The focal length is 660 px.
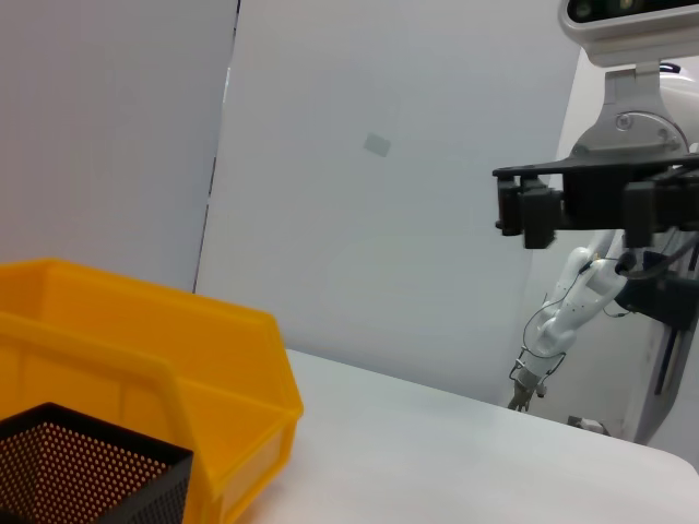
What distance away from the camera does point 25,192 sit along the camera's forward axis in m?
0.534

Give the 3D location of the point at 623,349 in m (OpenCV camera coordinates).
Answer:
(1.020, 0.308, 2.439)

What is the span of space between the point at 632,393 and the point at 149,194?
1773 mm

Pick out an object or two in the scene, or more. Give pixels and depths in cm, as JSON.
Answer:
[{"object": "trash can", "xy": [165, 361], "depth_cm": 33.4}]

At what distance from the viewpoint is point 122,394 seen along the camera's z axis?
34.3 cm

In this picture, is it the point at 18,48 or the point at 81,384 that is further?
the point at 18,48

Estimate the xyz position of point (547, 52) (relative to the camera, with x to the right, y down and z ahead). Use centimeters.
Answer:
(22.9, -23.7, 74.8)

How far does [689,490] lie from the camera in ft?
1.997

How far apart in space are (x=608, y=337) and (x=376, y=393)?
197.8cm

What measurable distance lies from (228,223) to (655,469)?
0.552 metres

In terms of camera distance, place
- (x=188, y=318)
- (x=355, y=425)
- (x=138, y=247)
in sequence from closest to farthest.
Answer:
1. (x=188, y=318)
2. (x=355, y=425)
3. (x=138, y=247)

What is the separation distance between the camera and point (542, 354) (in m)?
1.913

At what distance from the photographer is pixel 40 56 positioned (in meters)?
0.519

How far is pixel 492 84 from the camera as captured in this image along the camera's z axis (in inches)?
30.10

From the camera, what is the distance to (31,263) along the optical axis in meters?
0.485

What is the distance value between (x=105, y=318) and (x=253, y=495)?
18.1 centimetres

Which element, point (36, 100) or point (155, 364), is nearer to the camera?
point (155, 364)

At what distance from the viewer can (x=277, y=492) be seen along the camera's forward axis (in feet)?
1.533
